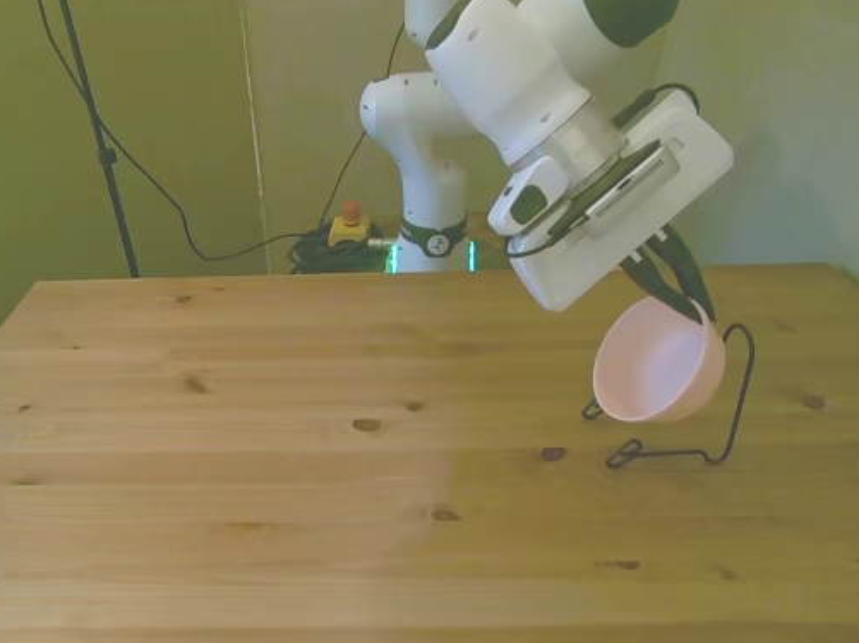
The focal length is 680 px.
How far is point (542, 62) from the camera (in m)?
0.53
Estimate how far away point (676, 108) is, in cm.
55.3
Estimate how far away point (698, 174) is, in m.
0.56
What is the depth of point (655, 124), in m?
0.56
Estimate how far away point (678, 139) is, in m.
0.56
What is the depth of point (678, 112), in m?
0.55
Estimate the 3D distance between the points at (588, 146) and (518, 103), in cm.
6.5
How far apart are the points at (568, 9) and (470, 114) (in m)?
0.11
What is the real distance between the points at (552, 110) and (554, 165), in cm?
4.2
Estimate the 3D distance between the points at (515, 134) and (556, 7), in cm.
11.3
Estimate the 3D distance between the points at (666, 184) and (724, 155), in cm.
5.0
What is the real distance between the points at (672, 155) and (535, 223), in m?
0.12
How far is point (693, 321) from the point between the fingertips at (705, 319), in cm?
1.8
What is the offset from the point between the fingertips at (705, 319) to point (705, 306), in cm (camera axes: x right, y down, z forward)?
-0.7, -1.2, -1.3
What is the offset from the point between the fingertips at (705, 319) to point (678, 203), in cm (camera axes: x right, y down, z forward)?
-4.1, -9.7, -3.4
